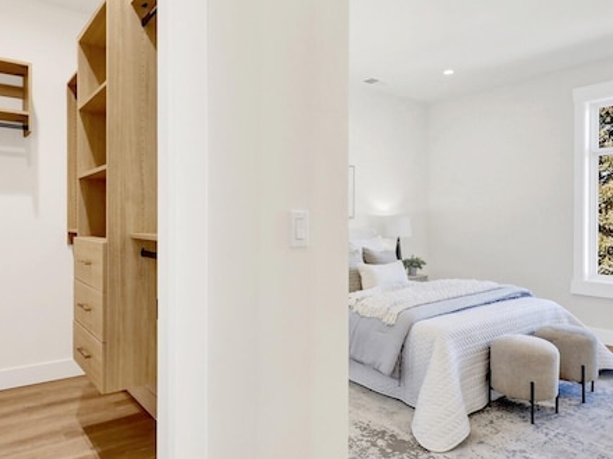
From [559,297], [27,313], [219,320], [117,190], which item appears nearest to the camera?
[219,320]

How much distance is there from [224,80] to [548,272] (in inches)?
185

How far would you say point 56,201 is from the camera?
3.28m

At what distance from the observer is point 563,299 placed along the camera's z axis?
484 centimetres

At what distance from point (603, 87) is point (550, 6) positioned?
156 cm

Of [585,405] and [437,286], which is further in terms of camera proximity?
[437,286]

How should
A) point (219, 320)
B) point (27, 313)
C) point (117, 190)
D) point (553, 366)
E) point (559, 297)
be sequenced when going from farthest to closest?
point (559, 297), point (27, 313), point (553, 366), point (117, 190), point (219, 320)

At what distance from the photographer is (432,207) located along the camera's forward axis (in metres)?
6.04

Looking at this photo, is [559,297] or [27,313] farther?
[559,297]

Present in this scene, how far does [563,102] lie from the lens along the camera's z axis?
15.7ft

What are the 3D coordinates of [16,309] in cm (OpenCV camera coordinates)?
(-209, 57, 310)

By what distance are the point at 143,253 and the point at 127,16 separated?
1132 millimetres

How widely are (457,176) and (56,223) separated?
4539 millimetres

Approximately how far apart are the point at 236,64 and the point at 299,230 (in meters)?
0.53

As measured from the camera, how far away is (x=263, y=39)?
1.35m

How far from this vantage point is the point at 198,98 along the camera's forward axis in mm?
1242

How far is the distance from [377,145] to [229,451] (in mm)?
4646

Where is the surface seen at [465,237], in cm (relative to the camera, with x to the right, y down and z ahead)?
(196, 11, 566)

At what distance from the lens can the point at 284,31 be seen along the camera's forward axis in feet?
4.57

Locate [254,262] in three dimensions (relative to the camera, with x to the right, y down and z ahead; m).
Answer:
(-0.16, 0.10, 1.34)

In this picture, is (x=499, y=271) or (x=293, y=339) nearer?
(x=293, y=339)

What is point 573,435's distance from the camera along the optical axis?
2570mm

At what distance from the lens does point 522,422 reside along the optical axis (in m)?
2.73
